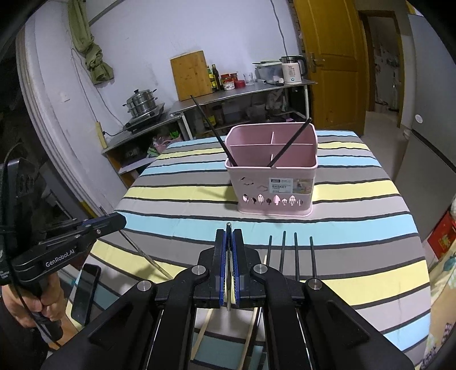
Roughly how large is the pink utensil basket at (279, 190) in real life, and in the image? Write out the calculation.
True size ≈ 17.0 cm
Edge pixels: (271, 123), (271, 215)
Size in the image = 215 − 123 = 92 px
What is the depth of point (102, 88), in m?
1.182
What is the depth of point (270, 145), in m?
0.276
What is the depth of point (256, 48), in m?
1.236
